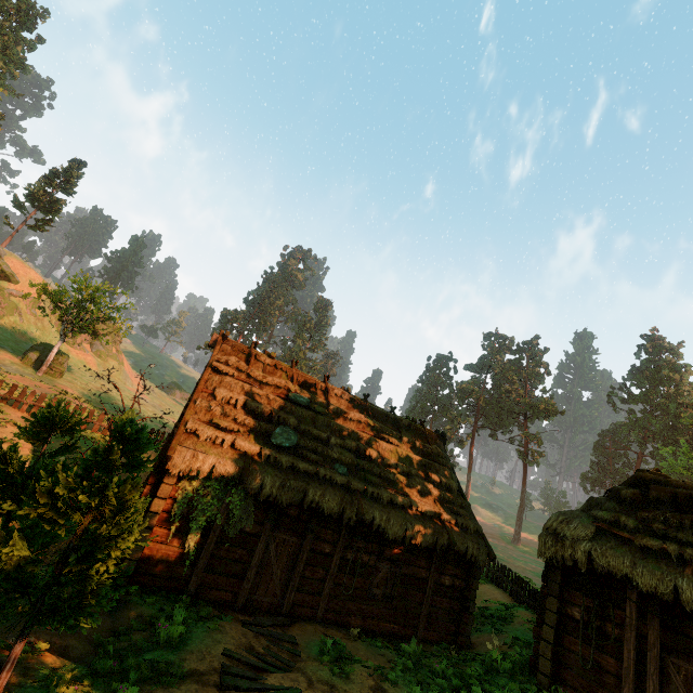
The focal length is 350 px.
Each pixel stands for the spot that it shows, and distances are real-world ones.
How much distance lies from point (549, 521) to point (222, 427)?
1061cm

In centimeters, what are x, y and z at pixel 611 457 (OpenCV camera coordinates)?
(4816, 2019, 6303)

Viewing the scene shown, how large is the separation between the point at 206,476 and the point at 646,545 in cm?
1182

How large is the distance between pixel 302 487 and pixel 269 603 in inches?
134

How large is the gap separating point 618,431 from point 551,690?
69691 mm

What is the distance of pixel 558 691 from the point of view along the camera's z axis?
29.8ft

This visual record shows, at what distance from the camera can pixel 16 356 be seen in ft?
104

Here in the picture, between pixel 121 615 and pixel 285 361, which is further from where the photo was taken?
pixel 285 361

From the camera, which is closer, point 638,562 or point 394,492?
point 638,562

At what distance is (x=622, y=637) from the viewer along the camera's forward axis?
8.66m

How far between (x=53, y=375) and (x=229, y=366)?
30.2 metres

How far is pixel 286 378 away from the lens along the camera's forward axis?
14961 mm

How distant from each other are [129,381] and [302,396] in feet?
155

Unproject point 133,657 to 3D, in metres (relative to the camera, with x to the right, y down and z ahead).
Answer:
(-3.85, 5.63, 6.27)

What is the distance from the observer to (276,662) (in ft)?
24.9

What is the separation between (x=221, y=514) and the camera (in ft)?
32.5

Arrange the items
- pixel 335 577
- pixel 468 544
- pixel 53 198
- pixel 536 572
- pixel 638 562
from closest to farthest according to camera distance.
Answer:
pixel 638 562 < pixel 335 577 < pixel 468 544 < pixel 536 572 < pixel 53 198

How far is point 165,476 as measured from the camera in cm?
932

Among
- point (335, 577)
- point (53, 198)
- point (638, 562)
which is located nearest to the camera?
point (638, 562)

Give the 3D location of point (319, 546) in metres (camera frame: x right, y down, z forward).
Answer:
(-0.85, 6.38, 11.07)

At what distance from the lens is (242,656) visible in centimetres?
713

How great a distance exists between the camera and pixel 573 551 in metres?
9.67

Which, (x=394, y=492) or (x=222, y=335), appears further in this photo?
(x=222, y=335)
